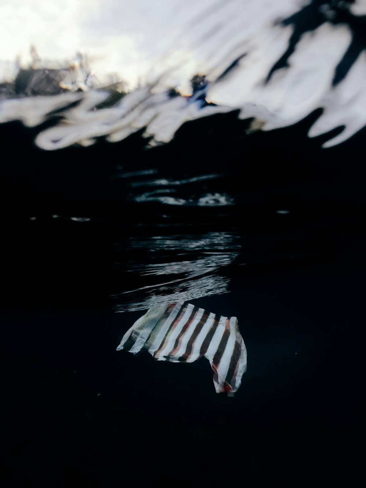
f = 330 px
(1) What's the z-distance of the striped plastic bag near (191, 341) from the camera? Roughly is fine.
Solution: 76 cm
